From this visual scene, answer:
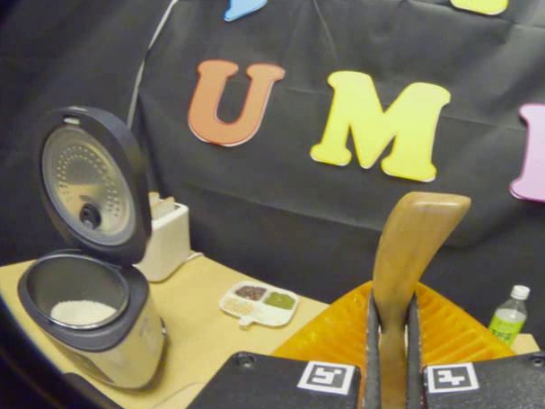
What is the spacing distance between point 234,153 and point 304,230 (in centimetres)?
32.9

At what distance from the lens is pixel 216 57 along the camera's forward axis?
0.859 metres

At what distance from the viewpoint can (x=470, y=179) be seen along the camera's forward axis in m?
0.591

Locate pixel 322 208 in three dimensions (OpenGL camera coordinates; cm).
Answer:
(13.7, -1.1, -78.2)

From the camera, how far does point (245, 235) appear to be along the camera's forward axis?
0.881 m

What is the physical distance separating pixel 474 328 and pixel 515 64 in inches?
32.97

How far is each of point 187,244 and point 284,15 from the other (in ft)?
2.705

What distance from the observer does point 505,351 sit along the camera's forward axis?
0.196ft

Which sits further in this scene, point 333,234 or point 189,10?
point 189,10

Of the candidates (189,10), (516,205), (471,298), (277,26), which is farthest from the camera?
(189,10)

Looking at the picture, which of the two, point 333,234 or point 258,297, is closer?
point 258,297

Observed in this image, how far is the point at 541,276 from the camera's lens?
49.6cm

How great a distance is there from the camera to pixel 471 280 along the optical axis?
2.003ft

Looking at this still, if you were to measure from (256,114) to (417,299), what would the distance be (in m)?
0.796

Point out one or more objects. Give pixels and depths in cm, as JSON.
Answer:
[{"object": "white container", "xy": [167, 238], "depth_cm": 68.8}, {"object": "green bottle", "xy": [507, 316], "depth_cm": 34.1}, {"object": "small divided dish", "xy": [257, 304], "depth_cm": 63.6}, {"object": "wooden spoon", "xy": [416, 244], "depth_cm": 9.8}]

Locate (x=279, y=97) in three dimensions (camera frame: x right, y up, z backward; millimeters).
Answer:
(4, 342, -786)

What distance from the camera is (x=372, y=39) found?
672mm

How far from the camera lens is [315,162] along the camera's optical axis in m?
0.778
